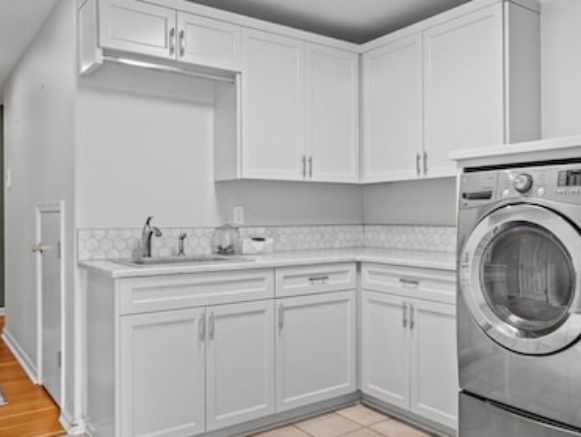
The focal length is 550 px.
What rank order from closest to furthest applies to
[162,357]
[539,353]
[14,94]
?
[539,353]
[162,357]
[14,94]

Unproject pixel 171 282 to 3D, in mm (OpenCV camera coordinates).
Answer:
(-565, 306, 2673)

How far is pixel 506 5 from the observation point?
281 centimetres

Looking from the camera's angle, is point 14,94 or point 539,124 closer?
point 539,124

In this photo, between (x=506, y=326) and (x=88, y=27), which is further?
(x=88, y=27)

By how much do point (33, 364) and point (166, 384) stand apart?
6.15 feet

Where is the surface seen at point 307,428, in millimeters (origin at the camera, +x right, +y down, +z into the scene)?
(98, 1151, 3046)

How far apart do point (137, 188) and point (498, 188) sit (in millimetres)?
1975

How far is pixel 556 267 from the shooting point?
2.11m

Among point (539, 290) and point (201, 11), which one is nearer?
point (539, 290)

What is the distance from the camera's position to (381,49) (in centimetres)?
360

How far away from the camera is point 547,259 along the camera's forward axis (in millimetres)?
2147

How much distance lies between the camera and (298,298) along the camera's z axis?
3.10 meters

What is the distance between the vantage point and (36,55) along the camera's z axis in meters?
4.02

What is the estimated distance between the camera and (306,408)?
10.4 feet

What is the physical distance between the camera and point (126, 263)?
9.50 ft

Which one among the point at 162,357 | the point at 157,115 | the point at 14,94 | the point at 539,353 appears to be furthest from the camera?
the point at 14,94

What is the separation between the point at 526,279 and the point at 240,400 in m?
1.56

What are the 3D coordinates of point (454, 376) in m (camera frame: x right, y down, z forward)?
(0.82, 0.78, 2.72)

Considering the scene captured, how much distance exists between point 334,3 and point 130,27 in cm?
126

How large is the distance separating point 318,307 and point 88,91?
68.5 inches

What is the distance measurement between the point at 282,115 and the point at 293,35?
513 mm

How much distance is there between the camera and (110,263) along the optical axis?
2876mm
